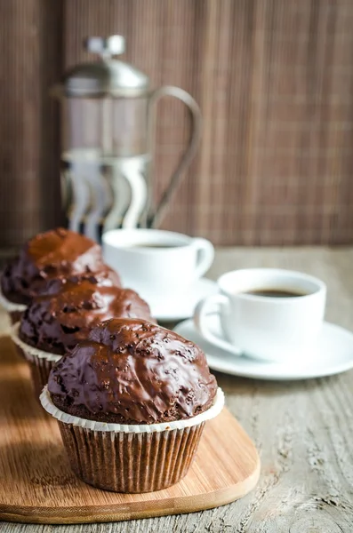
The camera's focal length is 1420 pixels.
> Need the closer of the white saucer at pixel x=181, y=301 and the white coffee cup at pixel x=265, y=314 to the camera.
the white coffee cup
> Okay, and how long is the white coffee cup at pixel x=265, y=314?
3.1 inches
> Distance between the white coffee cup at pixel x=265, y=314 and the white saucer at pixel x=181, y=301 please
5.9 inches
